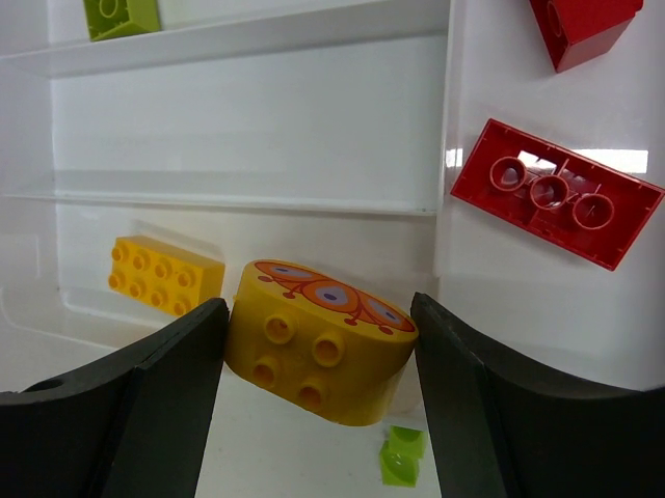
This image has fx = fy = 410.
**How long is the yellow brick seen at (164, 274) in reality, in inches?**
2.6 inches

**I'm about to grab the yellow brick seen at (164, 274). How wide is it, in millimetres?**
35 millimetres

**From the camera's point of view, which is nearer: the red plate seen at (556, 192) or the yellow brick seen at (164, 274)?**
the red plate

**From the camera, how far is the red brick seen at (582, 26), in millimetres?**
133 millimetres

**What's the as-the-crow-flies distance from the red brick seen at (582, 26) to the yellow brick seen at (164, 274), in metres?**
0.208 metres

